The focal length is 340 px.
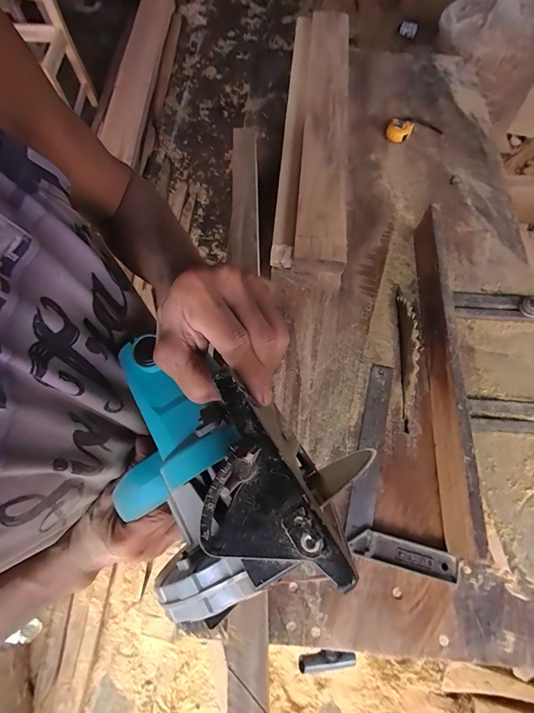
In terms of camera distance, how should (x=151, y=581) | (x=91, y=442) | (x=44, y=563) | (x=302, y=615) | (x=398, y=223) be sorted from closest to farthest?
(x=91, y=442) < (x=44, y=563) < (x=302, y=615) < (x=398, y=223) < (x=151, y=581)

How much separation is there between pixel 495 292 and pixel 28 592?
927 millimetres

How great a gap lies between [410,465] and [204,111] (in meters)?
2.516

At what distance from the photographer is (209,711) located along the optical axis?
3.722 ft

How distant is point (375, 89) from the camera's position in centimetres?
107.3

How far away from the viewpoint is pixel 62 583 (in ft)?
1.095

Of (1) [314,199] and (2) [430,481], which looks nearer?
(2) [430,481]

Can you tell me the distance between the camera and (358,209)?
2.820 feet

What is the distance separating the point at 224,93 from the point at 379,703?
3.239 metres

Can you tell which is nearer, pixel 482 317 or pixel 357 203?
pixel 482 317

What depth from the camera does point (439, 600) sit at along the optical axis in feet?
1.785

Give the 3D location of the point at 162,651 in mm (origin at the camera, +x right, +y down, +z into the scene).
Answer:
(-366, 1036, 1186)

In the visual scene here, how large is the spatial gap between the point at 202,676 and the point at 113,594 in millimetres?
414

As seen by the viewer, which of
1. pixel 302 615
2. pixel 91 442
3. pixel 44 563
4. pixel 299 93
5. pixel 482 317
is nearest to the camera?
pixel 91 442

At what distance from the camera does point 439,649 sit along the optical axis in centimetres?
52.8

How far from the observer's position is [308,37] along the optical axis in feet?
3.306

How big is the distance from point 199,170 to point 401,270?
1.706 metres

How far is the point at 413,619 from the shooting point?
1.770 ft

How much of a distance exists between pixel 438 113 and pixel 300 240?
0.678 m

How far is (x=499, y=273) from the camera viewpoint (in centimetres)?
77.1

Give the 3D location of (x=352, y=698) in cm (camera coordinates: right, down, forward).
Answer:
(28.8, 115.7, 114.4)

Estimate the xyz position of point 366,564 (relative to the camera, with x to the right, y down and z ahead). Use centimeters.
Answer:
(17.0, 35.5, 57.8)
